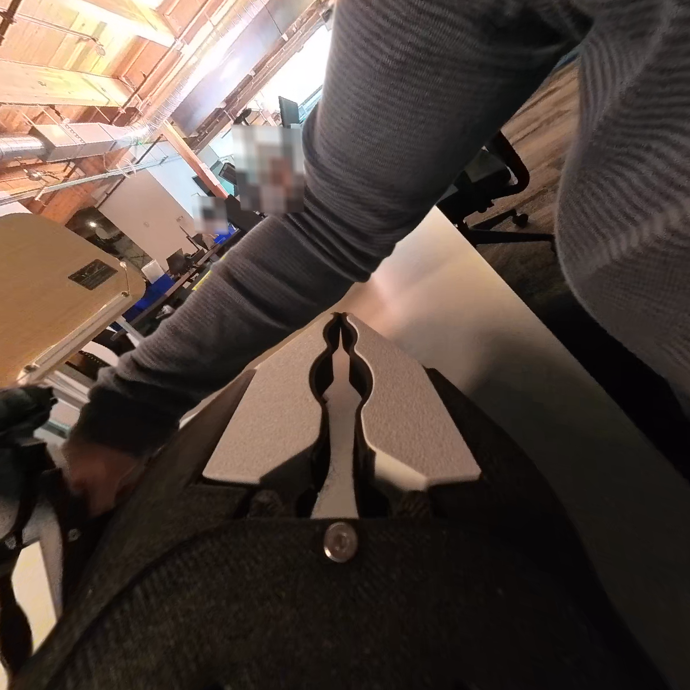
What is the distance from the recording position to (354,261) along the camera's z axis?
0.232m

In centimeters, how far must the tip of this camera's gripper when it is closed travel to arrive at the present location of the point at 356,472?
9.8

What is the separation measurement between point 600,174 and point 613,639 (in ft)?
0.370

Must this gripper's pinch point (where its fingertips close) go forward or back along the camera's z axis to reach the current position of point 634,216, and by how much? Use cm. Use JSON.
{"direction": "back", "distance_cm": 7.2}

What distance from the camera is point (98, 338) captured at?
2.667m

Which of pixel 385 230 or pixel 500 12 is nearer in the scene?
pixel 500 12

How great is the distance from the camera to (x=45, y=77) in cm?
361.4

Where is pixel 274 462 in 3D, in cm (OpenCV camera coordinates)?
(-1.6, 2.7, 6.7)

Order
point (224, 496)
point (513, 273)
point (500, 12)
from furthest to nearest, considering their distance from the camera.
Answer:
point (513, 273) > point (500, 12) > point (224, 496)

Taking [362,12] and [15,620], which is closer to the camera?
[362,12]

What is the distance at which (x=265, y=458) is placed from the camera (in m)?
0.068

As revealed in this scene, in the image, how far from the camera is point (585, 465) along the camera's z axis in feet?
0.388

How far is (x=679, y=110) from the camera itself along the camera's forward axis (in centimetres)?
6.5

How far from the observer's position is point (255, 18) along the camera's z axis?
4.534 meters

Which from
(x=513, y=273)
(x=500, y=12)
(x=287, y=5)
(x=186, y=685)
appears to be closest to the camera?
(x=186, y=685)

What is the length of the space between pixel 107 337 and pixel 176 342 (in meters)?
3.177

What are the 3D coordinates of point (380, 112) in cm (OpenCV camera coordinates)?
(1.8, -11.5, 14.4)

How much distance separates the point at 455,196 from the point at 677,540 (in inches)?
46.16

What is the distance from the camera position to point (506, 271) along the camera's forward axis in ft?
4.335

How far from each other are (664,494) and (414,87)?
188 millimetres

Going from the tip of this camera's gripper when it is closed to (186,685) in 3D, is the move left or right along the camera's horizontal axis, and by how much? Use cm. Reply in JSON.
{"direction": "left", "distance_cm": 2.0}

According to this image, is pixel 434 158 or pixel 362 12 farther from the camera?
pixel 434 158

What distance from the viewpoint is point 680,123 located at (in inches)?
2.59

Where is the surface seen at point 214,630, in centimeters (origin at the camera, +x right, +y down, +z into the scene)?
(-1.8, 4.0, 4.1)

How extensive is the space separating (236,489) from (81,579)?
168mm

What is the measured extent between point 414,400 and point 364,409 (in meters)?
0.015

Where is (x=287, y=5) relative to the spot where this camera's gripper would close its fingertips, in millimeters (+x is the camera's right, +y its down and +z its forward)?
(-893, -5240, 4330)
